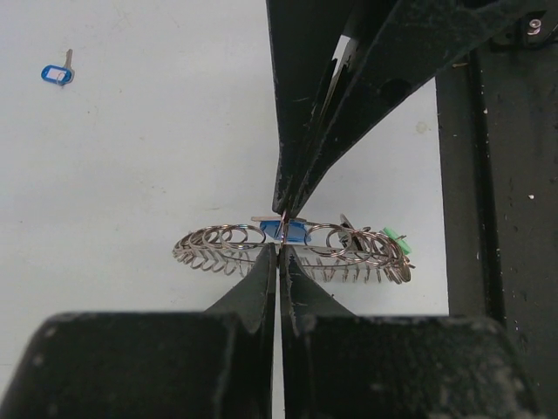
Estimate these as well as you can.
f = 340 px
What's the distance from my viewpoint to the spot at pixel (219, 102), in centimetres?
Estimated at 38.8 cm.
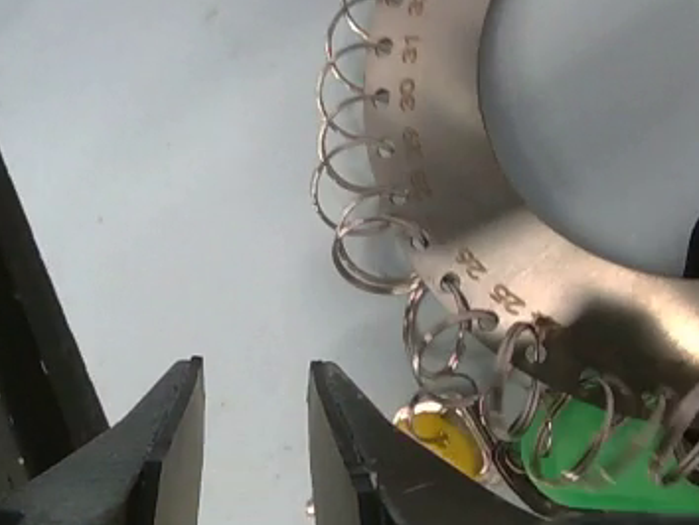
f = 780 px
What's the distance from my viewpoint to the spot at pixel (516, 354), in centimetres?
Estimated at 17.3 cm.
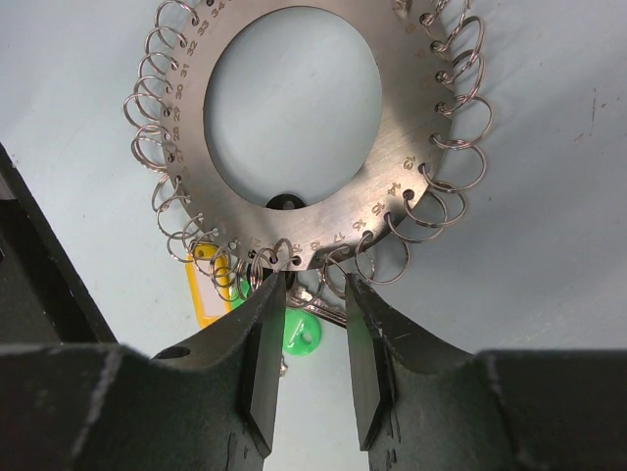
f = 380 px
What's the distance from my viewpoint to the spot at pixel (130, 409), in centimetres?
Estimated at 3.5 cm.
